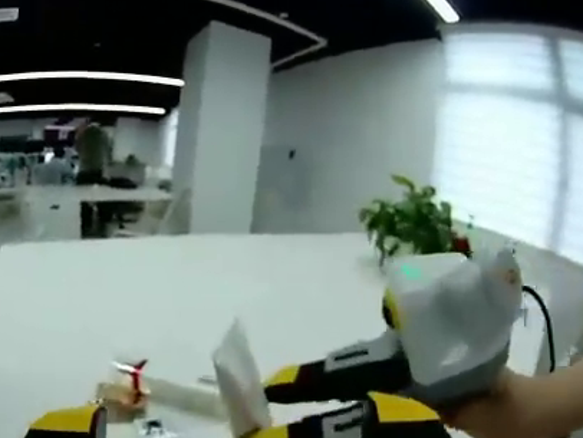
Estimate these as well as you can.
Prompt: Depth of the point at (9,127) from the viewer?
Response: about 3.70 metres

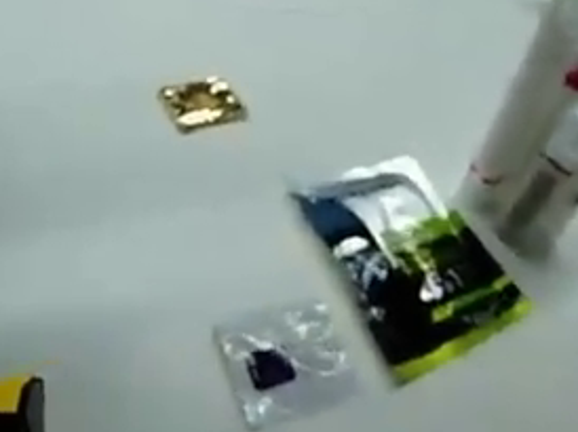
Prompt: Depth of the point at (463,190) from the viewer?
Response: about 0.34 metres

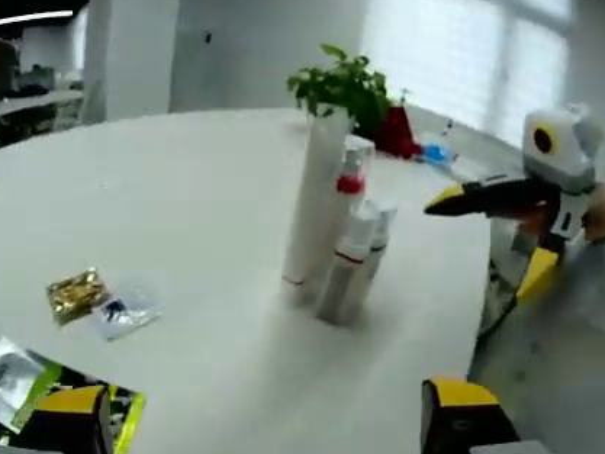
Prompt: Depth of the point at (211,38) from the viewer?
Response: about 2.94 metres

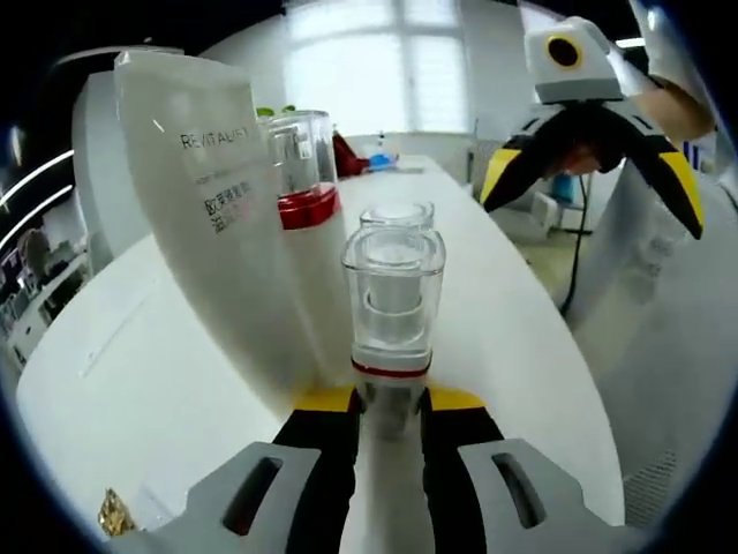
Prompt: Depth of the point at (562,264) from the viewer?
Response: about 1.59 metres

